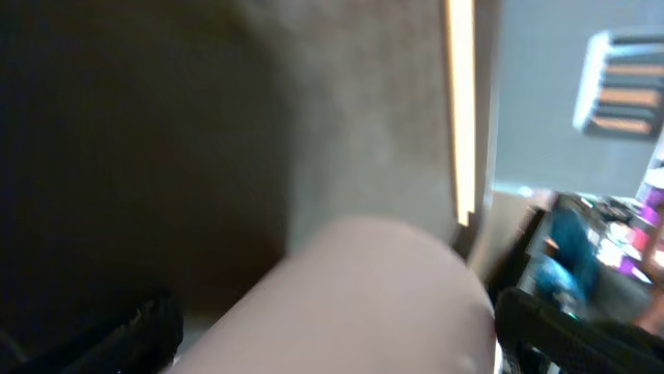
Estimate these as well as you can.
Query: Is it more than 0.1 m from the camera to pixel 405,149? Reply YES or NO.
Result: YES.
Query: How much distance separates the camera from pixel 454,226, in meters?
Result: 0.253 m.
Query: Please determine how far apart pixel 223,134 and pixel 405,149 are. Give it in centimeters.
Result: 10.2 cm.
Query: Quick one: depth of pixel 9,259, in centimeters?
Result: 6.8 cm.
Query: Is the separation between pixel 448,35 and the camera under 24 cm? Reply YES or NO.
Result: YES.
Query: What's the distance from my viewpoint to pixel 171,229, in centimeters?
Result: 9.1 cm.
